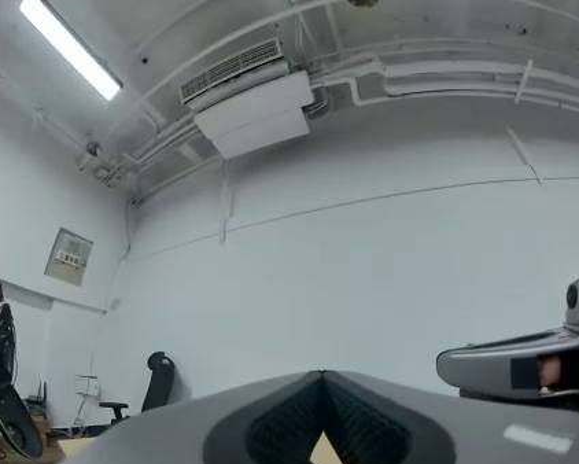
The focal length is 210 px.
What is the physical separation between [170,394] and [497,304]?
2.48 metres

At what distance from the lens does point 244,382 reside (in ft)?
3.75

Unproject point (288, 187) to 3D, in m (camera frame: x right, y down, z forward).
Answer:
(-0.010, -0.403, 1.890)

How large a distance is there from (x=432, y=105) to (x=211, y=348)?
123.98 inches

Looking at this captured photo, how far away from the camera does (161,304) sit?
1835 mm

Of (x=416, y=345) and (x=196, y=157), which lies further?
(x=196, y=157)

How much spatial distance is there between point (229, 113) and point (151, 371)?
7.819 ft

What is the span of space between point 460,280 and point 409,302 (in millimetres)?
349

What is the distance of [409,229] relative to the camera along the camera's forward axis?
4.059 ft

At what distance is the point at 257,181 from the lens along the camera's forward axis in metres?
2.12

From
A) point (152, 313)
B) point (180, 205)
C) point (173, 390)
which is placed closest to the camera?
point (173, 390)

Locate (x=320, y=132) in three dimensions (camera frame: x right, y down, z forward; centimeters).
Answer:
(30.3, -107.9, 216.7)

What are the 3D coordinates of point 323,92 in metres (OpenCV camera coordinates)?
(0.272, -1.329, 1.820)

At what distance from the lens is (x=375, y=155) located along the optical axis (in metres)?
1.70

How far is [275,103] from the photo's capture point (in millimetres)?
1654

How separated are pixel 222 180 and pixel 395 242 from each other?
177.0 cm

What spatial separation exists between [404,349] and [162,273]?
2.29m

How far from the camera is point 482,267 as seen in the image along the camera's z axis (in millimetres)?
916

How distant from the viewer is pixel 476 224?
105.5 centimetres

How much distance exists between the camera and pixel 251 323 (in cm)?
134.5

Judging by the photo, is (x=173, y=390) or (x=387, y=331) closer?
(x=387, y=331)

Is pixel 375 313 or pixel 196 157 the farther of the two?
pixel 196 157

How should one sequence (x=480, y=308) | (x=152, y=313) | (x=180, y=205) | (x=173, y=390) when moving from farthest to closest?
(x=180, y=205) → (x=152, y=313) → (x=173, y=390) → (x=480, y=308)
